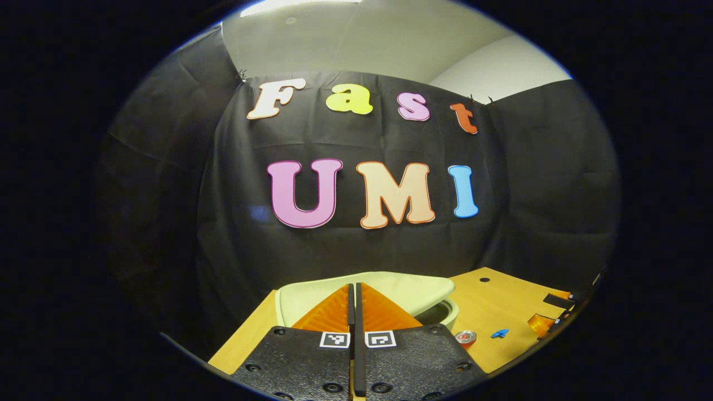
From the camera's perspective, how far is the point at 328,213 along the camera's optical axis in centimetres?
64.6

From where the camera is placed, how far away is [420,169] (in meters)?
0.716

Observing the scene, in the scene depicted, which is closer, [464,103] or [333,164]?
[333,164]

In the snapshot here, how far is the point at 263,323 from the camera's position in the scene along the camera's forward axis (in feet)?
1.370

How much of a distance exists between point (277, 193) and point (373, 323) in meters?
0.634

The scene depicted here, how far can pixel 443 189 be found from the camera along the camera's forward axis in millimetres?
731

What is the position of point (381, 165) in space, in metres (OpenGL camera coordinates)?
(0.105, 0.185, -0.691)

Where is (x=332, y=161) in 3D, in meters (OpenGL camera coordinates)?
(-0.087, 0.193, -0.658)

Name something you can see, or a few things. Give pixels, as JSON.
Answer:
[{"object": "bin lid", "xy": [406, 289]}]

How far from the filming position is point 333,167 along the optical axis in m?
0.657

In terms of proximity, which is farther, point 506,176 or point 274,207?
point 506,176

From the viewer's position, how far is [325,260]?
0.646m

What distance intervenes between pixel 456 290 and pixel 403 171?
63.3 cm

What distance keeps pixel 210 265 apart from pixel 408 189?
96.4 cm

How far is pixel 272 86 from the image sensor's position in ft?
2.097

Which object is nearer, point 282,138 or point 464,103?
point 282,138

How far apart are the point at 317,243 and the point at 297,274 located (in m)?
0.168

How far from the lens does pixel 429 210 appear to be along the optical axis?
0.711 meters
